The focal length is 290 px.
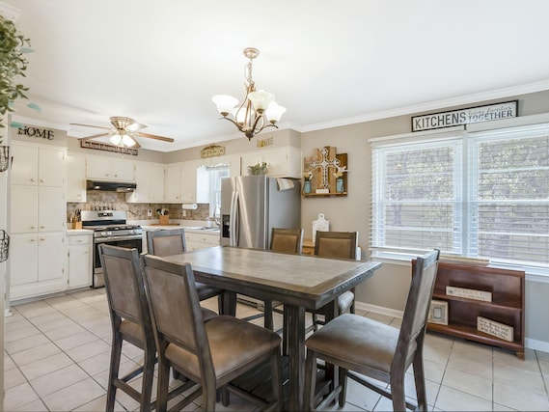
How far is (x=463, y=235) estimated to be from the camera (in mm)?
3157

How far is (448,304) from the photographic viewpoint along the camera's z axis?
3040 mm

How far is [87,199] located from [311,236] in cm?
389

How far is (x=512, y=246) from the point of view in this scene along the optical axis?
2.90m

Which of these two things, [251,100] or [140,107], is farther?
[140,107]

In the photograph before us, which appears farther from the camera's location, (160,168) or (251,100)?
(160,168)

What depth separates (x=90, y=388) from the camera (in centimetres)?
216

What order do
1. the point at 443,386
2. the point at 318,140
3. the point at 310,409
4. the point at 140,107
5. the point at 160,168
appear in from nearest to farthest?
1. the point at 310,409
2. the point at 443,386
3. the point at 140,107
4. the point at 318,140
5. the point at 160,168

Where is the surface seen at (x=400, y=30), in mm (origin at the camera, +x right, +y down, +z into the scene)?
(853, -1185, 1977)

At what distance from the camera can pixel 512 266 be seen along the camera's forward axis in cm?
286

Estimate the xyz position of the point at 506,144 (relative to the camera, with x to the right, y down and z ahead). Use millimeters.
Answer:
(2320, -619, 2923)

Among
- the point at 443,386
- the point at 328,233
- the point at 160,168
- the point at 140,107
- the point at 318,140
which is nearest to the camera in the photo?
the point at 443,386

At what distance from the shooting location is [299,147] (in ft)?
14.2

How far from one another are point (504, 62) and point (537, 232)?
1605 mm

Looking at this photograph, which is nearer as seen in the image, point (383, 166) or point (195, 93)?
point (195, 93)

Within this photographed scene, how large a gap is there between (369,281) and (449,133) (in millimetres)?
1958

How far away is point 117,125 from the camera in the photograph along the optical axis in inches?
147

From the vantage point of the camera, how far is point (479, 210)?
3.07 m

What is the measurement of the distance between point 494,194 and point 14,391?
4437mm

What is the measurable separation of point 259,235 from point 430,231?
2054mm

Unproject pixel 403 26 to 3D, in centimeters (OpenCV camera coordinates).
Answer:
(86, -119, 194)

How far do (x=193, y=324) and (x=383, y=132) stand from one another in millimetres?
3208

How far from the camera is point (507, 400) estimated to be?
6.49ft
